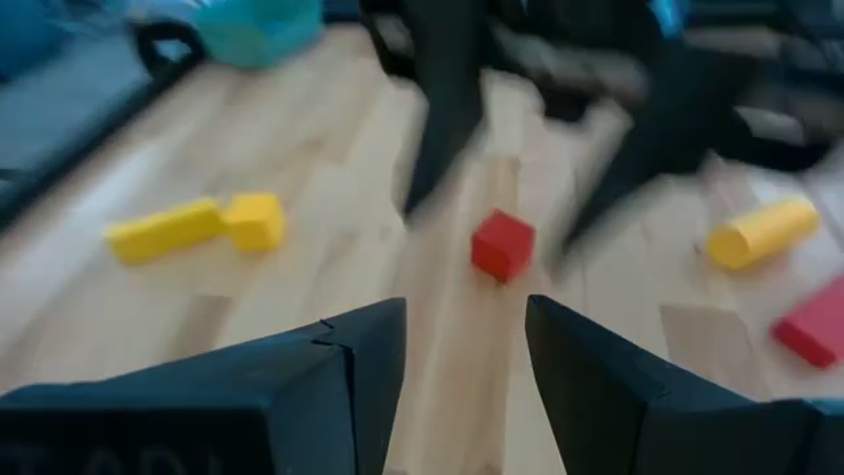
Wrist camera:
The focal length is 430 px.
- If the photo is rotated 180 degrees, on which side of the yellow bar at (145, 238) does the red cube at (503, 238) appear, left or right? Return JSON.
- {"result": "left"}
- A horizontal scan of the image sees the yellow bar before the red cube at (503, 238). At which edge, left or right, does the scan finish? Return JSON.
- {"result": "right"}
